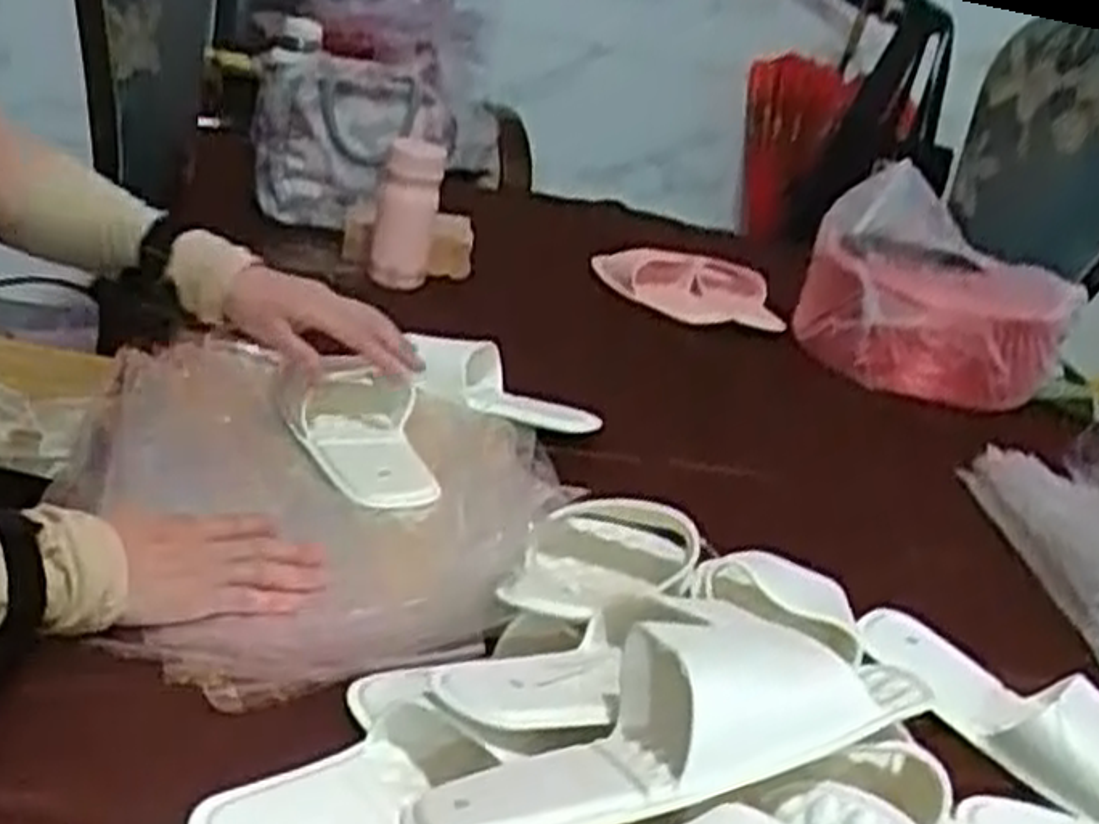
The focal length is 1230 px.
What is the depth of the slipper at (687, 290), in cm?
168.7
